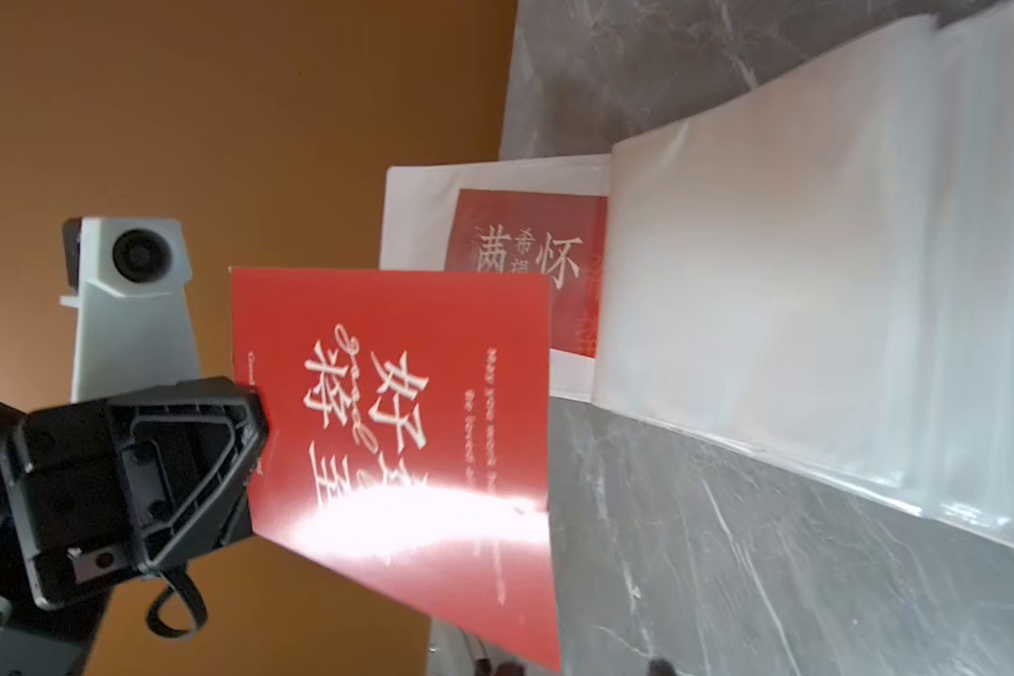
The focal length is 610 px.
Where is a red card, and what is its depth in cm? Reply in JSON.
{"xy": [397, 366], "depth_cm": 17.6}
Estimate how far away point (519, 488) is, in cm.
15.6
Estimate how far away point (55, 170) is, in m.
0.555
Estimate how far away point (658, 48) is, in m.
0.361
